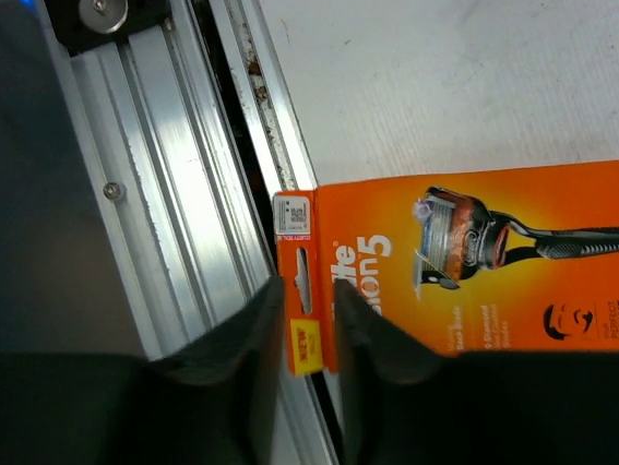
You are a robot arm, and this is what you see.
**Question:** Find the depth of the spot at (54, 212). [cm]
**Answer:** 26.3

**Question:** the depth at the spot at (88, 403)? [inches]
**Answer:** 1.3

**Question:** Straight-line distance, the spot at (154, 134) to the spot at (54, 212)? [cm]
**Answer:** 8.0

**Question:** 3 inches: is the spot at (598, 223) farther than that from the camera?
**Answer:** yes

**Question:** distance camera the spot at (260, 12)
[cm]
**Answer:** 25.3

